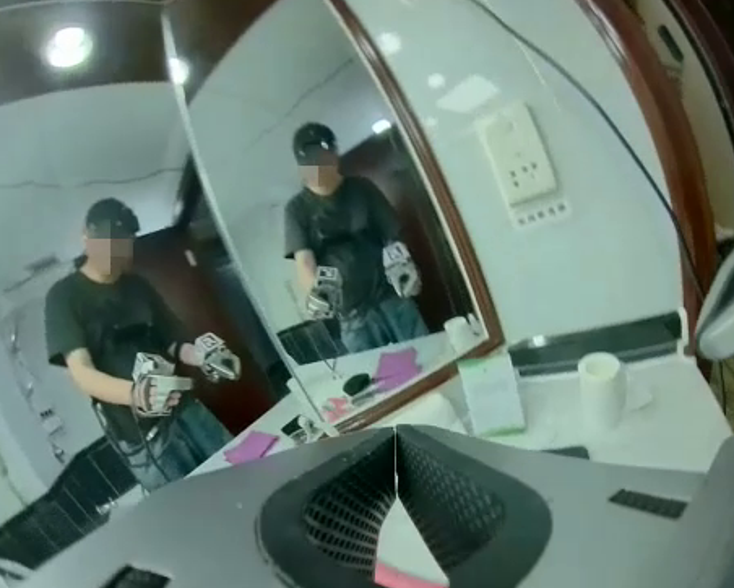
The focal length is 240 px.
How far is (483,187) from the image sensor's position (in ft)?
1.238

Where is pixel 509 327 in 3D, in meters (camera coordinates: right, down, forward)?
(0.284, 0.067, 0.440)

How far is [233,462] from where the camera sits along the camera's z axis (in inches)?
23.44

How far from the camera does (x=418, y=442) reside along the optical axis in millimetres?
88

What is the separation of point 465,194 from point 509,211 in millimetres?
84

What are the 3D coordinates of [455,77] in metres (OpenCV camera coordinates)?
(0.141, -0.374, 0.322)

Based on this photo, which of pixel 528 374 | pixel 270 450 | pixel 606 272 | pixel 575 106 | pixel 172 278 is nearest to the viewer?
pixel 575 106

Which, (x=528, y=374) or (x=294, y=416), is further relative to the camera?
(x=294, y=416)

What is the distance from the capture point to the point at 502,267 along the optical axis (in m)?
0.409

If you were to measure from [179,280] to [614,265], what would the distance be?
6.440 ft

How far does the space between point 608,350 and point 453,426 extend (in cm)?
32.4

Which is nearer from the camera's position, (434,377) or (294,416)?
(434,377)

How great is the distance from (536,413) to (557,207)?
1.199 feet

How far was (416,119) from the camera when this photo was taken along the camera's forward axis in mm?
392

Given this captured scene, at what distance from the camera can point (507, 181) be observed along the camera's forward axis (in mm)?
344

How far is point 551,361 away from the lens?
0.400m

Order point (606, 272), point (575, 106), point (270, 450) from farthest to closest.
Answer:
point (270, 450)
point (606, 272)
point (575, 106)

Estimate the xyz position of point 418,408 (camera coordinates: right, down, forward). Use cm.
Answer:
(8.6, 20.0, 39.4)

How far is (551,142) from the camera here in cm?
28.4

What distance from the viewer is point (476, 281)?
43.3cm

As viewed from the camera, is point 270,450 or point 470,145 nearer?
point 470,145

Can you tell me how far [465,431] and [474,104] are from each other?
56.2cm

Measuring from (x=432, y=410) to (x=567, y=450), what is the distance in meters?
0.224
